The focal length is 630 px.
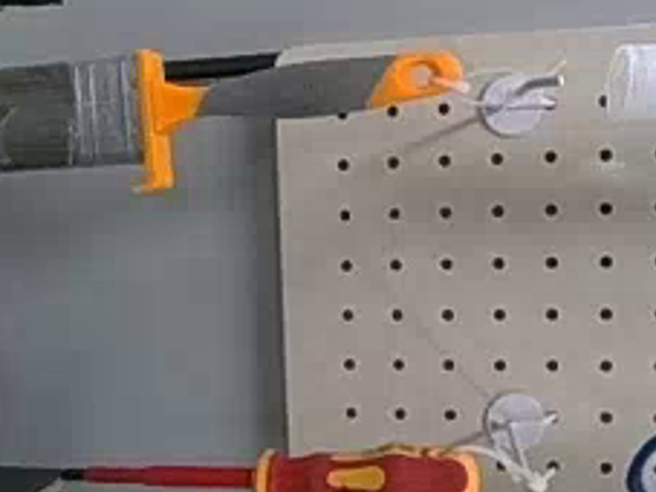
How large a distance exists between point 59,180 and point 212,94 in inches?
7.86

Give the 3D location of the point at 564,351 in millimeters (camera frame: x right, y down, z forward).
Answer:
(134, 60, 346)

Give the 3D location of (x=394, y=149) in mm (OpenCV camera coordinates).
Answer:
(38, -55, 358)

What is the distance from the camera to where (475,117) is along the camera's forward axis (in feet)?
1.139

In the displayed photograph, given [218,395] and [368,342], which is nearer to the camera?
[368,342]

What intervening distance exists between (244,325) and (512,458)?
18.4cm

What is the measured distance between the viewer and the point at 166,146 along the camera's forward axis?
30.3 centimetres

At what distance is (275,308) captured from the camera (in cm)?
40.7

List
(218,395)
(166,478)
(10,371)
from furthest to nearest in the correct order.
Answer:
1. (10,371)
2. (218,395)
3. (166,478)

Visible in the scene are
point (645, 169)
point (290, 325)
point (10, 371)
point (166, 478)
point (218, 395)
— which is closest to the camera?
point (166, 478)

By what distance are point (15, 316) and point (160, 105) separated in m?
0.238

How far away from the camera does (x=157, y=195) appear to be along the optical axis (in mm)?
419

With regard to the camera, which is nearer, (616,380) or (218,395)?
(616,380)

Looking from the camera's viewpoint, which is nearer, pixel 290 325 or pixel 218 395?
pixel 290 325

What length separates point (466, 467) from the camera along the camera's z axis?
271 mm

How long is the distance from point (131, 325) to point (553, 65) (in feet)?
1.021

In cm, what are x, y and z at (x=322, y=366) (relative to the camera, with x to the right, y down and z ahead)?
(-0.3, 7.2, 37.5)

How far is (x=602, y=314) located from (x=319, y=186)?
0.177 meters

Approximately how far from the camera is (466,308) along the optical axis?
0.355 m

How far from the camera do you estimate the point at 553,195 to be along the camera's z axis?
34.2 centimetres

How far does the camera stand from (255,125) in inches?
15.79

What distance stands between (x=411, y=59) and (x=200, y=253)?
0.209 metres

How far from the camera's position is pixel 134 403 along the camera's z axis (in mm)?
432
